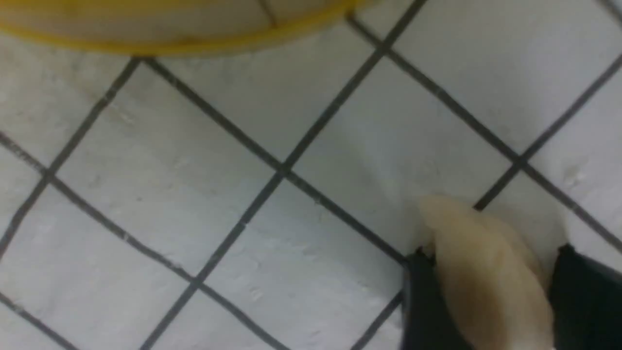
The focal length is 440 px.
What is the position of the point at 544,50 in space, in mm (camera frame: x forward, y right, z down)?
(120, 61, -36)

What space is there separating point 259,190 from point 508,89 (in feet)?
0.24

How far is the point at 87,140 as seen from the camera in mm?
123

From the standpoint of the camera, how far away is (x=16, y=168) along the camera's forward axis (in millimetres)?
124

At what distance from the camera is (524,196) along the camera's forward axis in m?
0.13

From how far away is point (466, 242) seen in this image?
12.1 centimetres

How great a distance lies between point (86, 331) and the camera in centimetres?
13.1

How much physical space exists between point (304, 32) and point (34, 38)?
0.238 ft

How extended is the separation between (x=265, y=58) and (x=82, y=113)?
5.3 centimetres

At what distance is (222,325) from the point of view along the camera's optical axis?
13.1 centimetres

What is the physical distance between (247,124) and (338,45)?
3.3 cm

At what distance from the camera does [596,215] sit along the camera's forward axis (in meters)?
0.13

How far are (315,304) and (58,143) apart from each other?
8.6cm

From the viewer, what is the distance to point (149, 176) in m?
0.12

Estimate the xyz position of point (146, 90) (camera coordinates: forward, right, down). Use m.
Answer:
(0.121, -0.047, -0.025)

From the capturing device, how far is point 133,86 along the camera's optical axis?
12.1 centimetres

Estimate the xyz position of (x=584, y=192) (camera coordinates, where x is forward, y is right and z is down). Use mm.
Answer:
(126, 75, 3)
